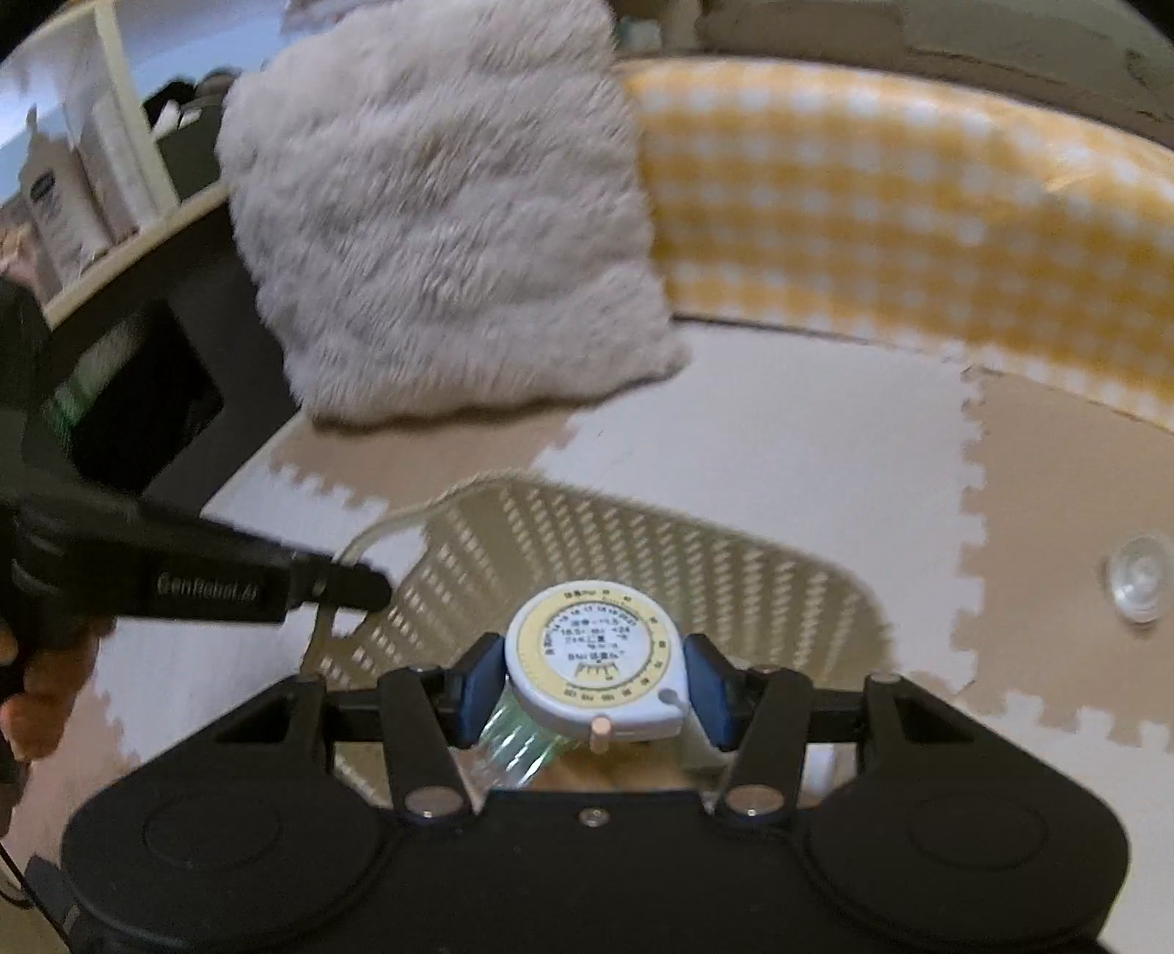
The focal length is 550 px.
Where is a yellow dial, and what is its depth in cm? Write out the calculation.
Position in the image: (593, 647)
Edges: (518, 656), (668, 638)
Size in pixels = sqrt((668 - 518)**2 + (656 - 638)**2) = 151 px
True size ~ 3.9 cm
Depth = focal length * true size / size in pixels = 550 * 3.9 / 151 = 14.2 cm
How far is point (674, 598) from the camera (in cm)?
23.3
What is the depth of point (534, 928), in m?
0.038
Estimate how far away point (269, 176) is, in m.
0.312
